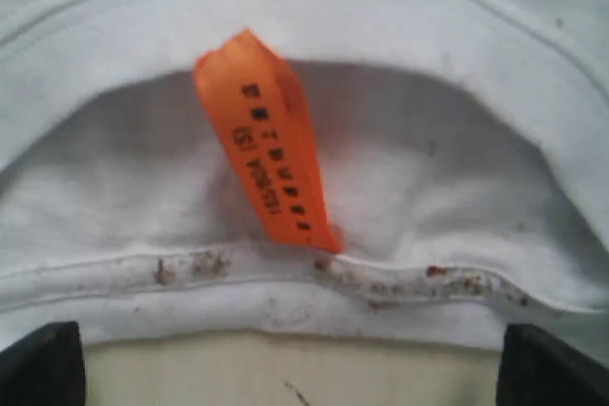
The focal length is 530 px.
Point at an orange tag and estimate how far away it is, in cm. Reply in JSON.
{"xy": [271, 147], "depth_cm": 10.1}
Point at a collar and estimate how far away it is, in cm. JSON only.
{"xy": [271, 286], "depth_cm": 12.7}
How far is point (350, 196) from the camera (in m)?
0.116
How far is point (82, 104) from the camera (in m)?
0.104
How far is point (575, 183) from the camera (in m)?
0.117
